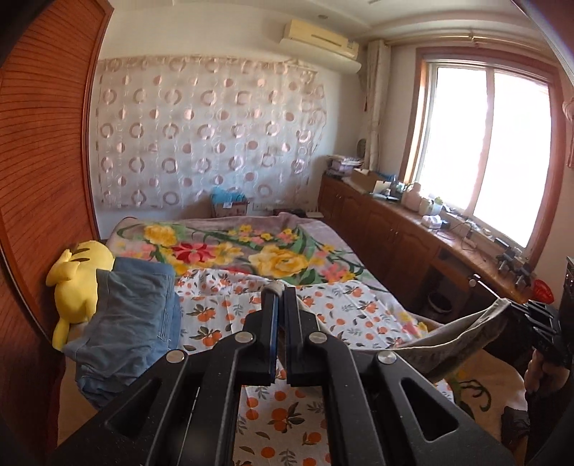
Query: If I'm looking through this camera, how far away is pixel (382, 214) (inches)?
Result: It's about 64.4 inches away.
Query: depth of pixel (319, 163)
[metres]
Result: Maybe 2.203 metres.
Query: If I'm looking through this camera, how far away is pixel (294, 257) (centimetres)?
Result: Somewhere near 119.7 centimetres.
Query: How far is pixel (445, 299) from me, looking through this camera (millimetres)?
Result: 1349 millimetres from the camera.
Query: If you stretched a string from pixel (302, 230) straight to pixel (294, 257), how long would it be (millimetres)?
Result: Estimated: 361 millimetres.
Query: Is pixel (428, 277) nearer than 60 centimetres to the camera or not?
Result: No.
